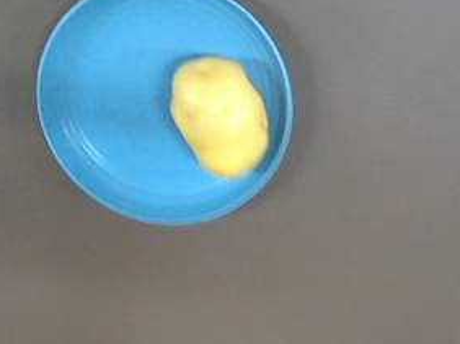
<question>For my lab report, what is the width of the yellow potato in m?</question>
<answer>roughly 0.064 metres</answer>
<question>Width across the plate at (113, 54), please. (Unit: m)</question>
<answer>roughly 0.200 metres</answer>
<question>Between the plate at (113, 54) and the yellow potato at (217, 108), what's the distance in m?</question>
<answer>roughly 0.101 metres</answer>
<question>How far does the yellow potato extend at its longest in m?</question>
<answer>roughly 0.091 metres</answer>
